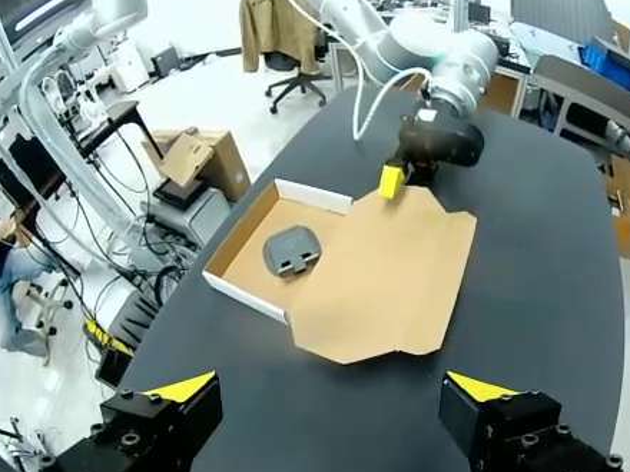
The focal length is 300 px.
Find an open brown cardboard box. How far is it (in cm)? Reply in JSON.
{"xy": [381, 276], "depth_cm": 34.0}
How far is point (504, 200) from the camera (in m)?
0.45
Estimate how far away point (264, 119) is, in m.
2.06
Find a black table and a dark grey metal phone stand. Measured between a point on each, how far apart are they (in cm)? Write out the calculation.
Black table: pixel (546, 248), depth ~ 39.6 cm
Dark grey metal phone stand: pixel (291, 251), depth ~ 41.8 cm
Gap across the image ~ 40.0 cm
Depth gap = 41.8 - 39.6 = 2.2 cm
Total distance = sqrt(gap across the image**2 + depth gap**2) = sqrt(40.0**2 + 2.2**2) = 40.1 cm
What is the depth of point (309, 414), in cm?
32.0
